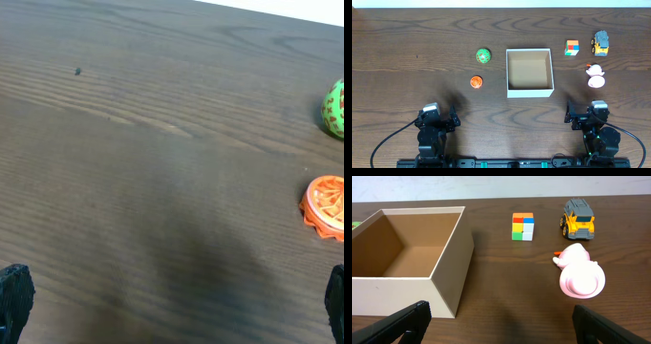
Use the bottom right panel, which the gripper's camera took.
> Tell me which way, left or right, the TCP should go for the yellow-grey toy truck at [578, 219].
right
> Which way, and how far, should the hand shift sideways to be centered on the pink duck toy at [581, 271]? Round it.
12cm right
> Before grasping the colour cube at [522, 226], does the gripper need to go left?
nope
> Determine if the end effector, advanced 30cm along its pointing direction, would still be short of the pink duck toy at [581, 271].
nope
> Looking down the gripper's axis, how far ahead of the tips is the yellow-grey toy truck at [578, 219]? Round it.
roughly 27cm
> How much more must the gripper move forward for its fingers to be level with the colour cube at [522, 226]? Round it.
roughly 28cm
